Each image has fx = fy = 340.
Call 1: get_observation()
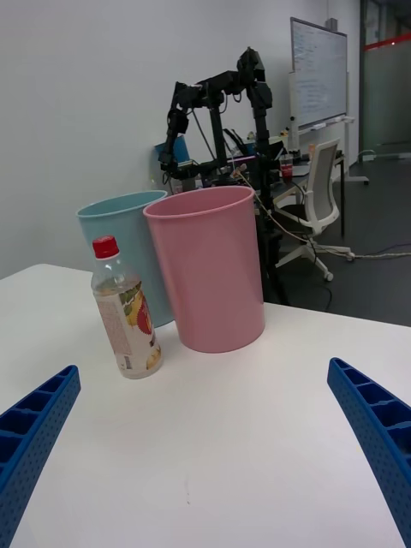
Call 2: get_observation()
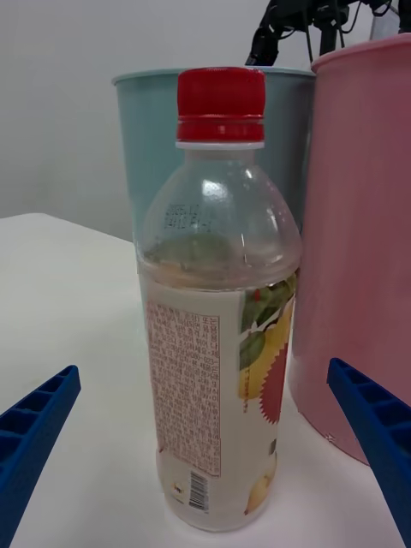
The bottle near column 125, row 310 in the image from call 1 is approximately 6 centimetres in width.
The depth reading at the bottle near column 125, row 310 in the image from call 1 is 45 centimetres.
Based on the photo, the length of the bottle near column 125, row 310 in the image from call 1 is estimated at 21 centimetres.
